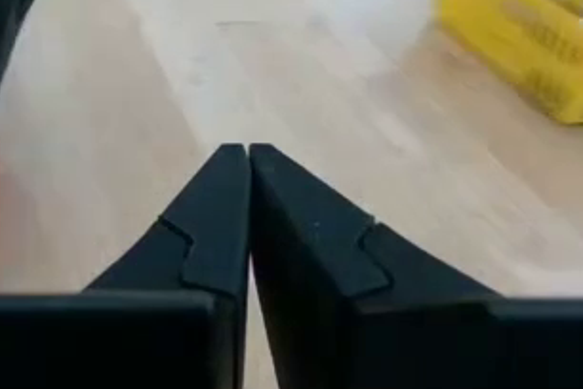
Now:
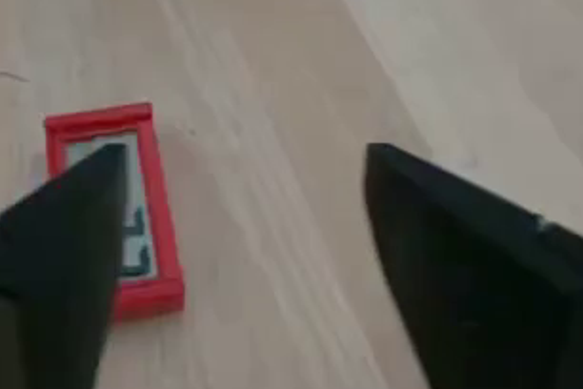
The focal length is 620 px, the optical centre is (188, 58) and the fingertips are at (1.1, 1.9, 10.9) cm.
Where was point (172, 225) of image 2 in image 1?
out of view
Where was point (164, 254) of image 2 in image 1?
out of view
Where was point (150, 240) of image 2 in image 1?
out of view
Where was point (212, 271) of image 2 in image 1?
[20, 262]
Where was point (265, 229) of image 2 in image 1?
[71, 236]
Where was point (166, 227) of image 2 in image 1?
out of view
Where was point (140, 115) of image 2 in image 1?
out of view
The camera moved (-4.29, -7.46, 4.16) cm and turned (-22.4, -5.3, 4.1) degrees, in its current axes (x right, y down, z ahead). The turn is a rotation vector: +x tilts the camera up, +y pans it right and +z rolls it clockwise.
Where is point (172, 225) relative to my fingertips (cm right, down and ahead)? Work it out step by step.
Match in image 1: out of view, so can't triangulate
Estimated depth ≈ 18.0 cm
Right of the camera = (x − centre x) × depth / focal length = (172 − 188) × 18.0 / 620 = -0.5 cm
Down from the camera = (y − centre y) × depth / focal length = (225 − 58) × 18.0 / 620 = 4.8 cm
Offset = (right, down, depth) − fingertips = (-0.5, 4.8, 18.0) − (1.1, 1.9, 10.9) = (-1.6, 2.9, 7.1) cm
Is that point where the fingertips would close? no
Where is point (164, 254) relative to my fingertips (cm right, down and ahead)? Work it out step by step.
Match in image 1: out of view, so can't triangulate
Estimated depth ≈ 17.5 cm
Right of the camera = (x − centre x) × depth / focal length = (164 − 188) × 17.5 / 620 = -0.7 cm
Down from the camera = (y − centre y) × depth / focal length = (254 − 58) × 17.5 / 620 = 5.5 cm
Offset = (right, down, depth) − fingertips = (-0.7, 5.5, 17.5) − (1.1, 1.9, 10.9) = (-1.8, 3.6, 6.6) cm
Is that point where the fingertips would close? no
